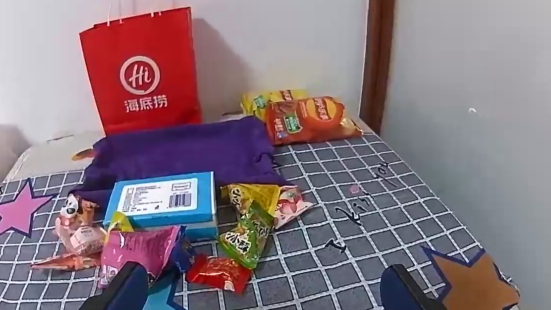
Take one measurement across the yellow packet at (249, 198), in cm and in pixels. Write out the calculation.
True size ≈ 7.5 cm
Edges: (228, 198), (277, 200)
Size in the image = √((277 − 228)² + (200 − 198)²) = 49 px
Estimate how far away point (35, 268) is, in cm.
35.3
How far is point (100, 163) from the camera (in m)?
0.53
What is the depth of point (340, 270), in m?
0.36
